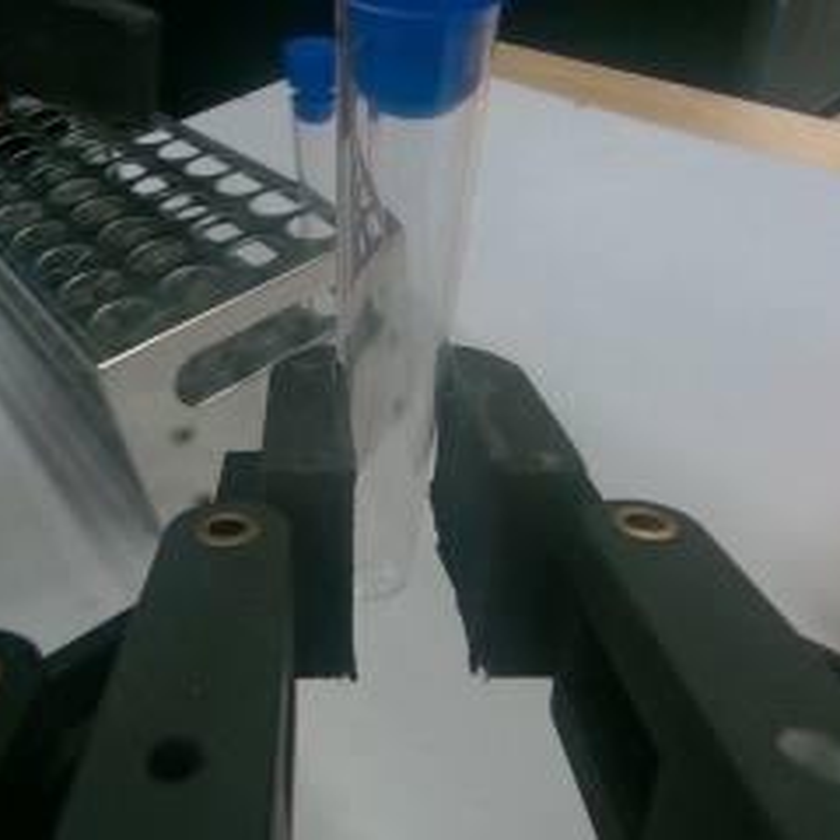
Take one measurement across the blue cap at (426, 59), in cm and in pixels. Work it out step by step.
True size ~ 1.1 cm
Edge pixels: (351, 59), (488, 59)
Size in pixels = 488 - 351 = 137 px
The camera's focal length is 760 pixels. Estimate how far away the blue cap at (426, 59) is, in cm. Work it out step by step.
Depth = focal length * true size / size in pixels = 760 * 1.1 / 137 = 6.1 cm
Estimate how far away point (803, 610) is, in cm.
20.8
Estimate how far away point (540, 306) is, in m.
0.32
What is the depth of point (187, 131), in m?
0.30
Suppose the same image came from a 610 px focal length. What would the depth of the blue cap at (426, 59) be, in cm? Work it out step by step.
Depth = focal length * true size / size in pixels = 610 * 1.1 / 137 = 4.9 cm
